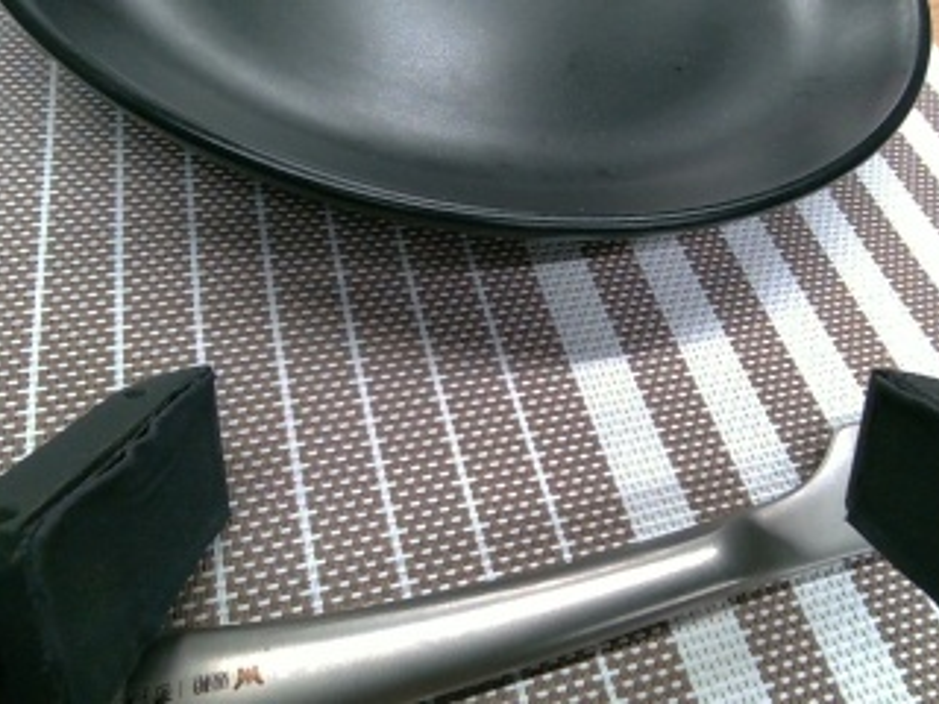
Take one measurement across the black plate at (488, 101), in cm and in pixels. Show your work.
Physical span ≈ 13.8 cm
Edge pixels: (148, 115), (905, 115)
Span in pixels = 905 − 148 = 757 px
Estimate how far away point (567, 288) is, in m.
0.126
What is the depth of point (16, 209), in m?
0.117
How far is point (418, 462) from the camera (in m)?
0.104
